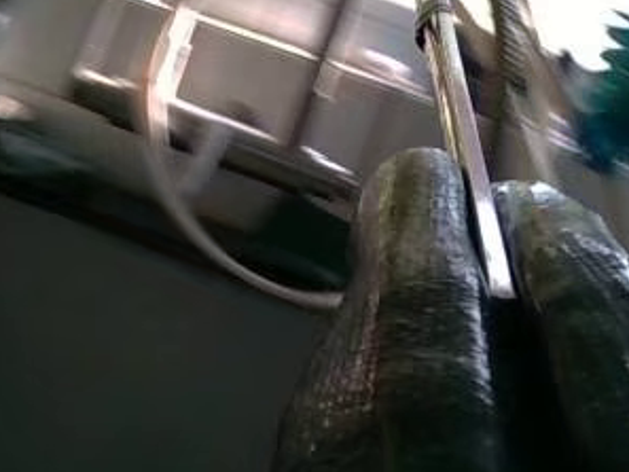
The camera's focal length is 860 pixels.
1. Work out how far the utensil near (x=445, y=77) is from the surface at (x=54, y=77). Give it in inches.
19.2 in
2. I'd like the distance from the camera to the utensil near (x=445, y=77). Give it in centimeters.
11.6 cm
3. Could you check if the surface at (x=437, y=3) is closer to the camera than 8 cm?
No
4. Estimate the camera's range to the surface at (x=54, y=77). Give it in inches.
21.9 in
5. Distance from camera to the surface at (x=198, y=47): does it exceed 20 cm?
Yes
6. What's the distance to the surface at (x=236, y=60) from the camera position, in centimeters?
54.2 cm
